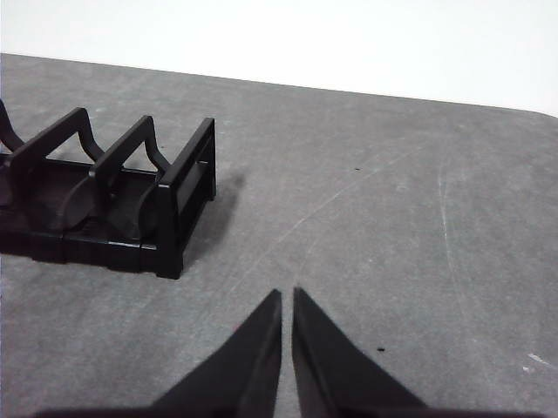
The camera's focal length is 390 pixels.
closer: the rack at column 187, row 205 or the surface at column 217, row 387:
the surface at column 217, row 387
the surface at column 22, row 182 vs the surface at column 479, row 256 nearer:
the surface at column 22, row 182
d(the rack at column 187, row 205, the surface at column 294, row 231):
98 mm
